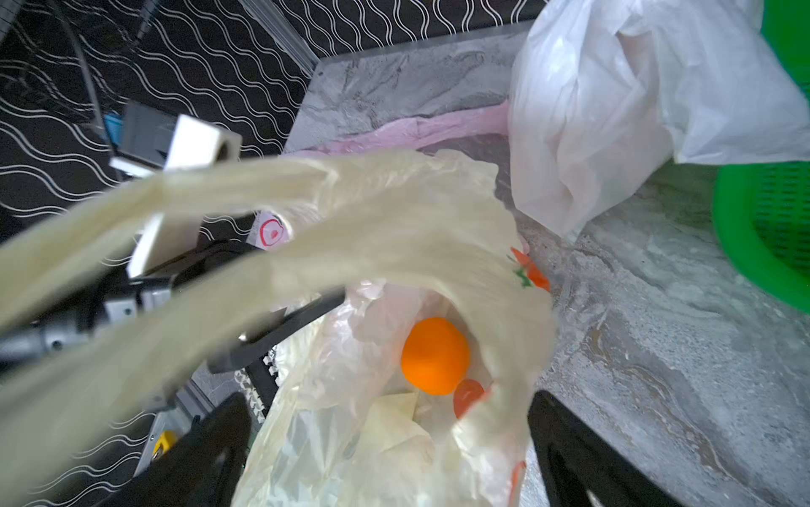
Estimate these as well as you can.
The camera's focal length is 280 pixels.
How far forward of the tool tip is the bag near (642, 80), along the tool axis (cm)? About 17.3 centimeters.
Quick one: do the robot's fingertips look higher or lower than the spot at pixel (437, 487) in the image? In the image, the robot's fingertips appear higher than the spot at pixel (437, 487).
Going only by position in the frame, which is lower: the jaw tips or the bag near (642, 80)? The jaw tips are lower in the frame.
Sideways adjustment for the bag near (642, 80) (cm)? Should be 17.9 centimeters to the right.
